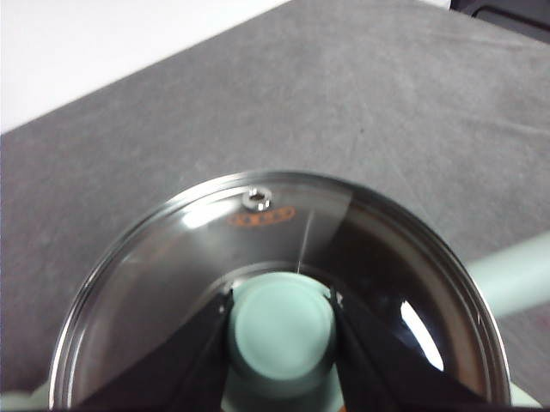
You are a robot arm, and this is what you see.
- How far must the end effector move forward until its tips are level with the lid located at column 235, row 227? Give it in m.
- 0.074 meters.
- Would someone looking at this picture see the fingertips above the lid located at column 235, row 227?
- No.
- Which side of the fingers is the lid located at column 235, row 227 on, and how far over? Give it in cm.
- Left by 2.4 centimeters.
